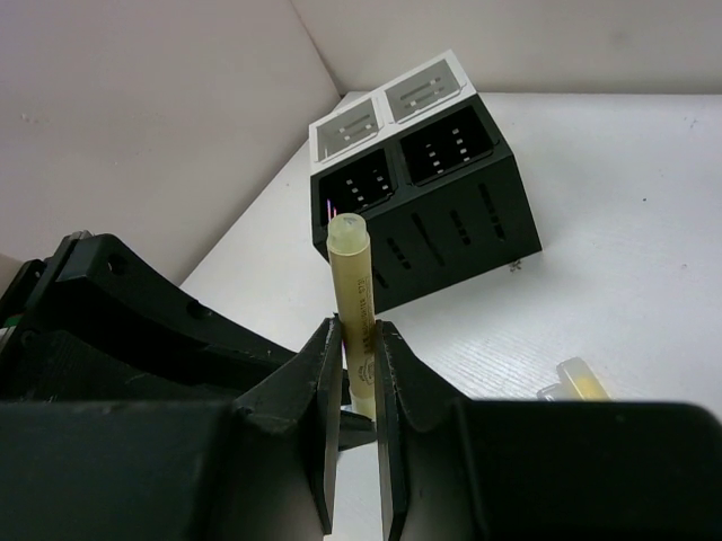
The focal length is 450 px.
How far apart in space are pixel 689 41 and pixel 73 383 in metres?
0.572

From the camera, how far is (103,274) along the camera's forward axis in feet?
0.454

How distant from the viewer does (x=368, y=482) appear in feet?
1.263

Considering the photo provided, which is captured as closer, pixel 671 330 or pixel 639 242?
pixel 671 330

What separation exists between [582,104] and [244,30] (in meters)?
0.517

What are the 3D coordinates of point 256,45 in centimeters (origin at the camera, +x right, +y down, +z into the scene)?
(-16.5, -36.7, 72.6)

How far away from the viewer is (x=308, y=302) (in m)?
0.556

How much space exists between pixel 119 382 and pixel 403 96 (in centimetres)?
46.4

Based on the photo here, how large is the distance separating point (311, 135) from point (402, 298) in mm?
226

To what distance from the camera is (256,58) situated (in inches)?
28.80

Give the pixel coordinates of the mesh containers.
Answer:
[423,203]

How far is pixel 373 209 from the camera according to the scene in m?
0.394

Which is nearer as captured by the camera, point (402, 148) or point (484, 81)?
point (402, 148)

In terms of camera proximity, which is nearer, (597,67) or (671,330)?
(671,330)

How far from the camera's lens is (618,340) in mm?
355

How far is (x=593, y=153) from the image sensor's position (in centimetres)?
47.9

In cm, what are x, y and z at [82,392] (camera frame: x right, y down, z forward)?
(-7.4, 3.4, 11.9)

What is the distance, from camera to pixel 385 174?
47.5 cm
